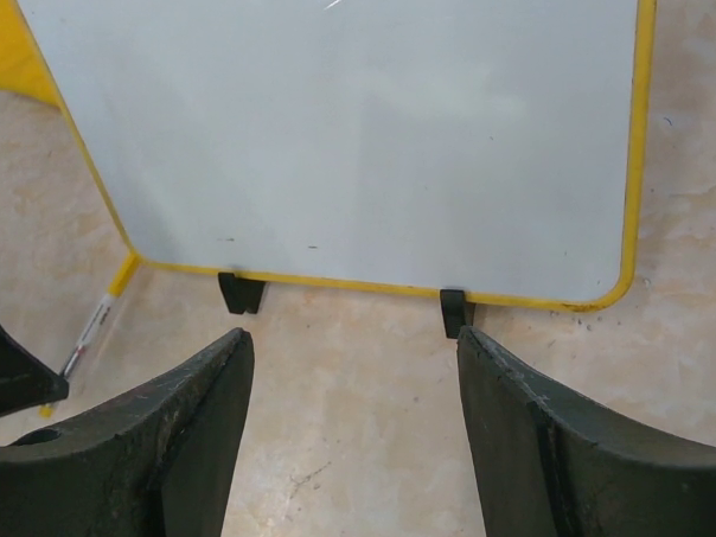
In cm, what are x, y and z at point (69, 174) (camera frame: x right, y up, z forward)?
(-29.4, 9.5, 52.5)

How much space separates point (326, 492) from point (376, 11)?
25.6cm

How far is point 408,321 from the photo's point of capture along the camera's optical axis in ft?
1.050

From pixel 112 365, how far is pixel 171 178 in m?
0.164

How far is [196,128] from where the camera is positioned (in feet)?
1.001

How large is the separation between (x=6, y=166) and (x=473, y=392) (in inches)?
24.95

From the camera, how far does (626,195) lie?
0.699 ft

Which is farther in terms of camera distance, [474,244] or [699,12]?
[699,12]

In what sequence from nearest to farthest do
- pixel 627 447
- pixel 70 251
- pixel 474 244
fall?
pixel 627 447
pixel 474 244
pixel 70 251

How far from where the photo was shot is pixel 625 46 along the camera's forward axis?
0.185 m

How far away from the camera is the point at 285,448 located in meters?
0.318

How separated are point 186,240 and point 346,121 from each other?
0.164 metres

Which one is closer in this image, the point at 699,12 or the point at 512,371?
the point at 512,371

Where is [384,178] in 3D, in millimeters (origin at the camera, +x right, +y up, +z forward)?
(14, 46, 265)

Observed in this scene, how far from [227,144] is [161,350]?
0.570 ft

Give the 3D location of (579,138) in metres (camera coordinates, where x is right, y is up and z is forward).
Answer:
(0.092, 0.054, 0.210)

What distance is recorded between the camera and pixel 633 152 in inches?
7.98

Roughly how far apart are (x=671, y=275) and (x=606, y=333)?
0.047 m

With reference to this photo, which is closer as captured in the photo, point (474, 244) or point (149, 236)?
point (474, 244)

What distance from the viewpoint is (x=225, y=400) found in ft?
0.396

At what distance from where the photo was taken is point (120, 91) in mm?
315

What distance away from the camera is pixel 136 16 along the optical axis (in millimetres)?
283

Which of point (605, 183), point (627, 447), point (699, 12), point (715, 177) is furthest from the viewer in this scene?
point (699, 12)
